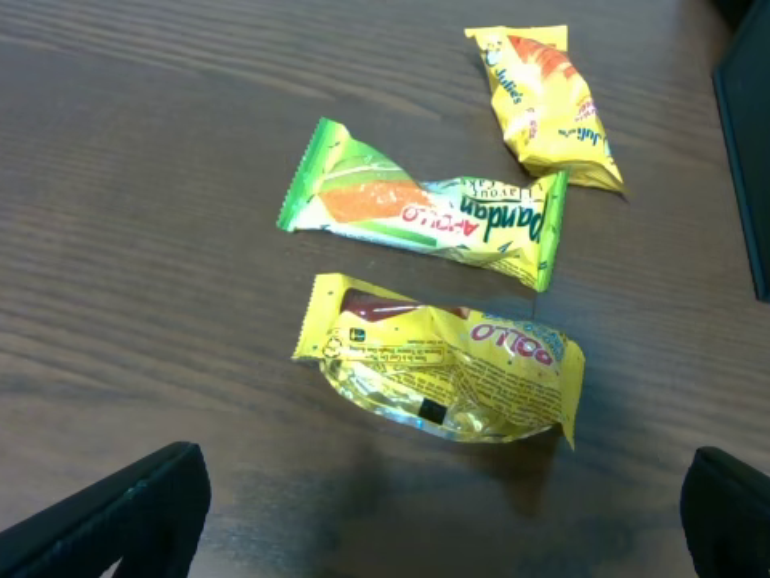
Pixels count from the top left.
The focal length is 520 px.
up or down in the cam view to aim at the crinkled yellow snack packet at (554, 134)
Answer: up
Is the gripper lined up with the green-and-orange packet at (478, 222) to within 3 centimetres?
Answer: yes
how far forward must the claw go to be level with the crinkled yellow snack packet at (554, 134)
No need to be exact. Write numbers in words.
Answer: nineteen centimetres
